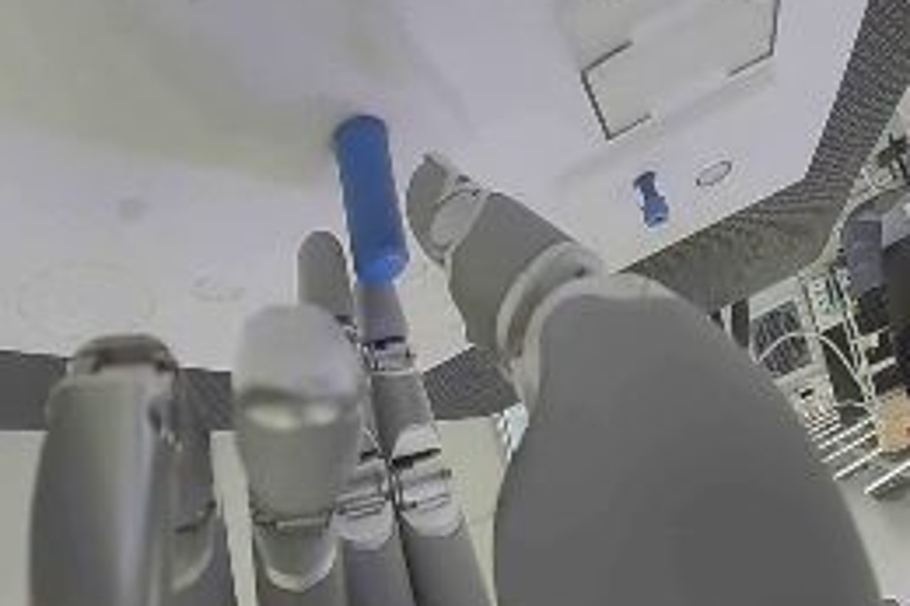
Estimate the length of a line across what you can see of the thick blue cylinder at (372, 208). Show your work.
Real size ≈ 4.7 cm
Edge pixels: (358, 117), (384, 283)
Size in the image = sqrt((384 - 358)^2 + (283 - 117)^2) = 168 px
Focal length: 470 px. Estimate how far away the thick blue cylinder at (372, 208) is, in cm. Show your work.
Depth = focal length * real size / size in the image = 470 * 4.7 / 168 = 13.1 cm
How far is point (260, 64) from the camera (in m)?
0.106
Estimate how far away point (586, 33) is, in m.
0.132
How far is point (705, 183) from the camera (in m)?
0.260
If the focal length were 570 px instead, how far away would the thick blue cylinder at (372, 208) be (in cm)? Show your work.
Depth = focal length * real size / size in the image = 570 * 4.7 / 168 = 15.9 cm
